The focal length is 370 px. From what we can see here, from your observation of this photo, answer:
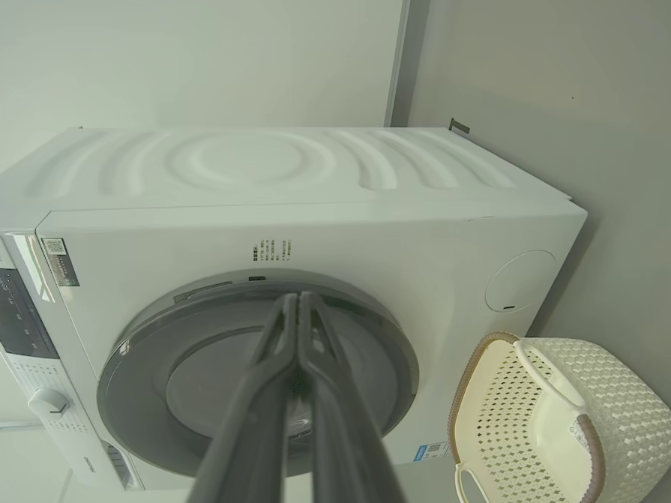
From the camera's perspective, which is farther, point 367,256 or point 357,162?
point 357,162

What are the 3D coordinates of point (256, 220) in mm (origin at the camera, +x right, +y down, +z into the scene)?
(-89, -33, 414)

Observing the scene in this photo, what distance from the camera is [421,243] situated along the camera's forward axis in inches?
18.83

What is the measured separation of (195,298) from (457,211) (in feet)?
1.105

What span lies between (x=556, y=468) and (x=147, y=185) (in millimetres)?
740

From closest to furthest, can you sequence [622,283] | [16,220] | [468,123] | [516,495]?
[16,220], [622,283], [516,495], [468,123]

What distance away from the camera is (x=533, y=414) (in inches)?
24.92

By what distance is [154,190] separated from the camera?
1.429 ft

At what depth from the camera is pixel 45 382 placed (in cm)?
47.7

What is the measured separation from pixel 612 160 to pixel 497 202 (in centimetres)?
16.0

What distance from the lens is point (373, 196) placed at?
19.08 inches

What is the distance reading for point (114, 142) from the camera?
0.577 m

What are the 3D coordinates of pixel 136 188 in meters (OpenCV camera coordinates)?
(-0.246, -0.077, 0.441)

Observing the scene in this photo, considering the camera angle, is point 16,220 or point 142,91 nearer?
point 16,220

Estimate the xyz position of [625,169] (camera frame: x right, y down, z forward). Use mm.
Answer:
(368, -104, 499)

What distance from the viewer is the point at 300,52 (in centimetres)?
91.9

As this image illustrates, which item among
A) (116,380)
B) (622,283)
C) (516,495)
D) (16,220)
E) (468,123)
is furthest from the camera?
(468,123)

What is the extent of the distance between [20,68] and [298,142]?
0.704 metres

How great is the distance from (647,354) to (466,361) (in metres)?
0.237

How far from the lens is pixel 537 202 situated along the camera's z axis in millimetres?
533

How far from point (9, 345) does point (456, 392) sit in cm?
65.2

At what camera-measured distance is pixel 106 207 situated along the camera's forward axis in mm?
404
